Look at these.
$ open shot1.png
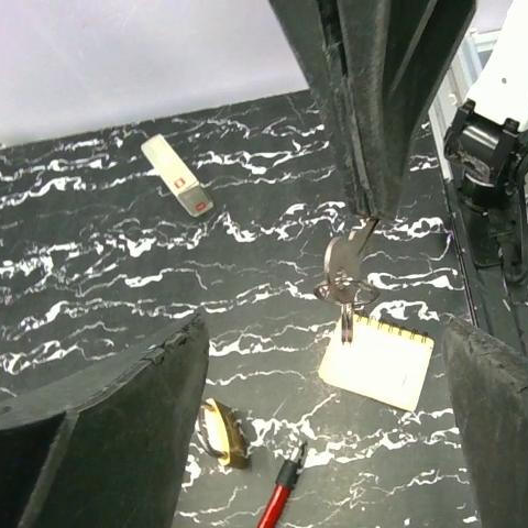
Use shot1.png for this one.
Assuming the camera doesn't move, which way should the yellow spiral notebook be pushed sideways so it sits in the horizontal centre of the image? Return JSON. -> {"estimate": "left"}
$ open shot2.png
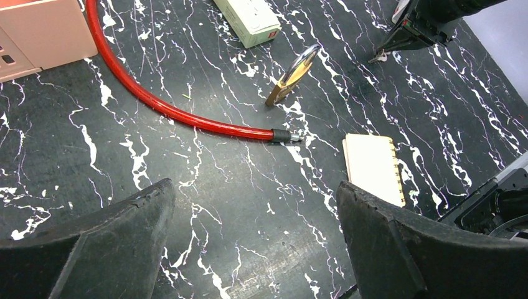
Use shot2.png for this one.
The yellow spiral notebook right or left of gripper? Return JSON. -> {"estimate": "right"}
